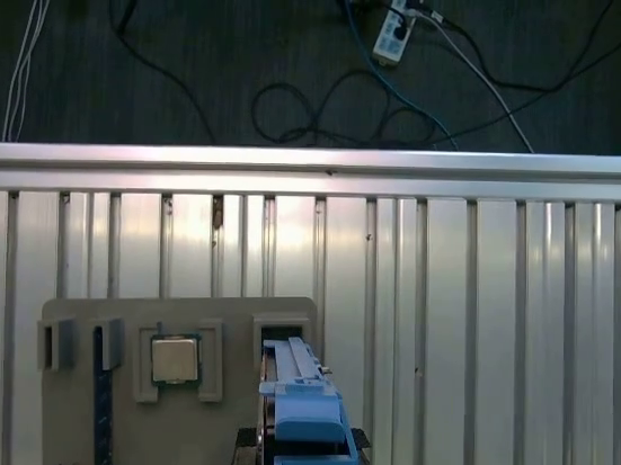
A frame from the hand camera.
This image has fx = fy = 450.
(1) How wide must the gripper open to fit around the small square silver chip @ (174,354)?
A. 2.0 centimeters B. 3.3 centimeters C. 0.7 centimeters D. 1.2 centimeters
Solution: B
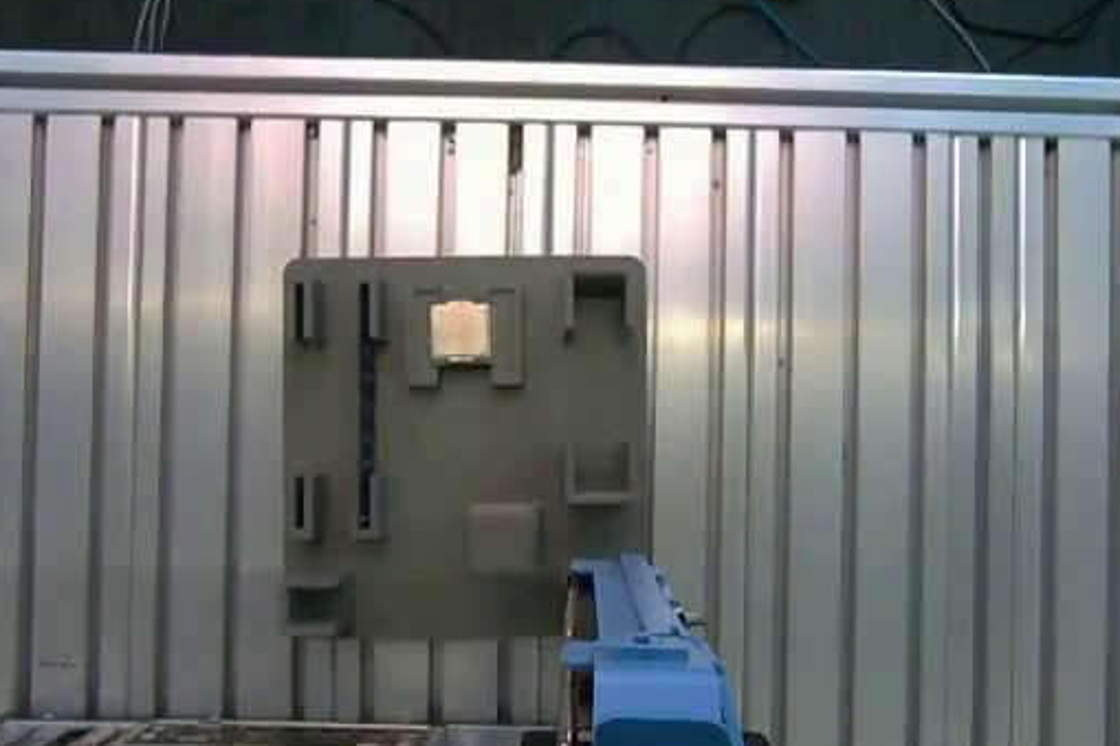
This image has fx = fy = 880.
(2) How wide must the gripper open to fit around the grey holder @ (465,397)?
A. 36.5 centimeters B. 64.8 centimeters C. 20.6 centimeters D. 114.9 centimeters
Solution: C
